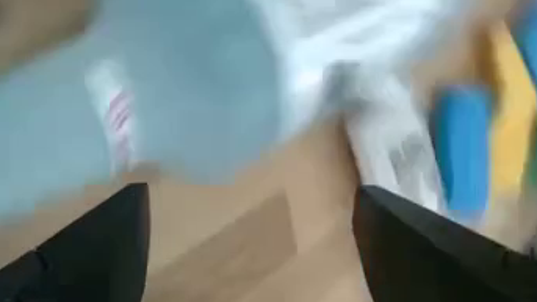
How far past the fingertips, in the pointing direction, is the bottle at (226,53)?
approx. 2.5 inches
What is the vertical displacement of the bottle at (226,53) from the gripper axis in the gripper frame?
up by 0.8 inches
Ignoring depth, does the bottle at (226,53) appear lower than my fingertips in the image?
no
